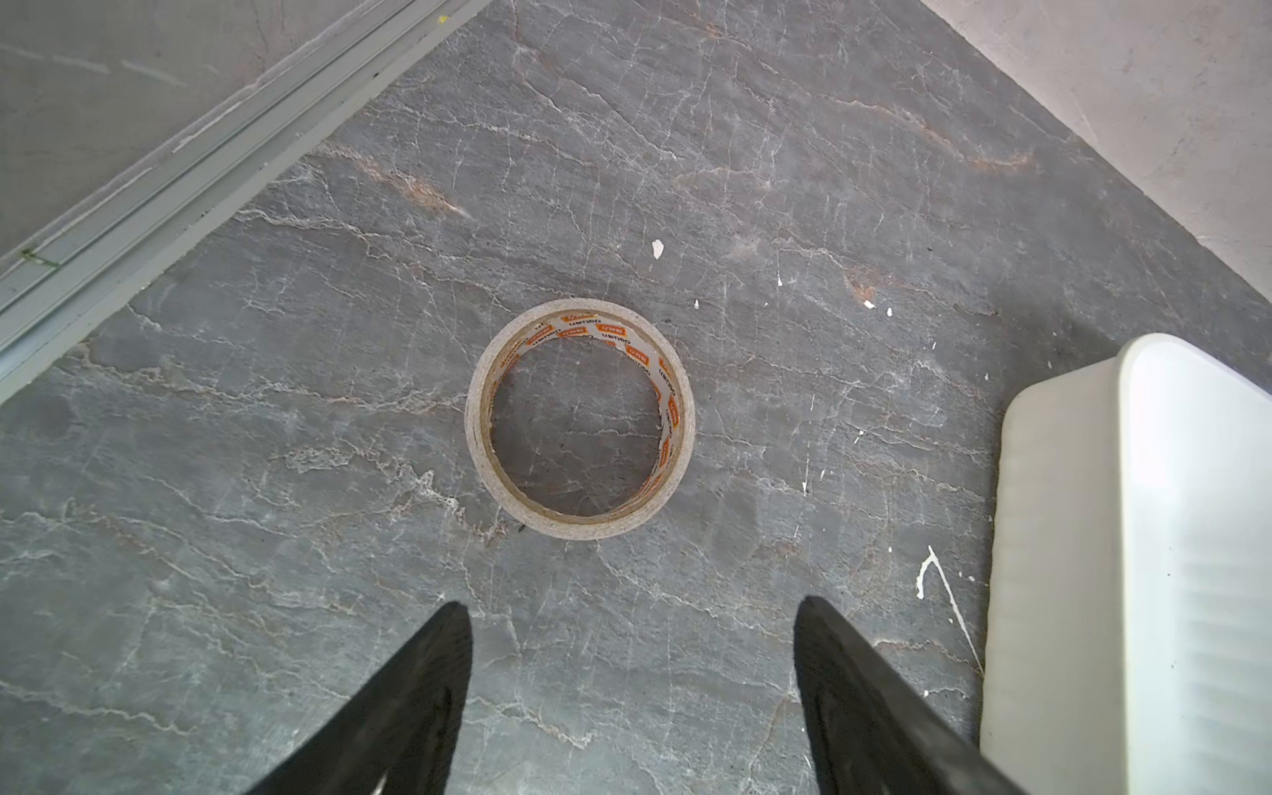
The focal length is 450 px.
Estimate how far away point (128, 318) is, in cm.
16.7
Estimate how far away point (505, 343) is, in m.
0.18
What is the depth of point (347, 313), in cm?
18.7
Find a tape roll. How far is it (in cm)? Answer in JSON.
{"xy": [580, 318], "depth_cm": 19.3}
